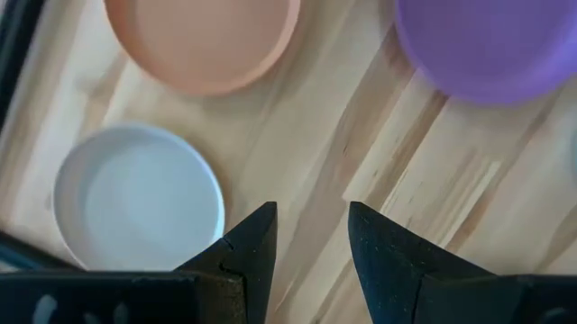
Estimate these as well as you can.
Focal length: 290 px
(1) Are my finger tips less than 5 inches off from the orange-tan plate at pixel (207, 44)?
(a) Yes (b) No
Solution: (b) No
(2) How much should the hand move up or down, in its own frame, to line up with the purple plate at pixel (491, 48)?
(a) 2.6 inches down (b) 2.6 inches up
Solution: (b) 2.6 inches up
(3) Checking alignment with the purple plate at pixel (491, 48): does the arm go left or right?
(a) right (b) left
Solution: (a) right
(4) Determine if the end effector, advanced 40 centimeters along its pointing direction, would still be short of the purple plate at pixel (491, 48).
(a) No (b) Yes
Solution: (a) No
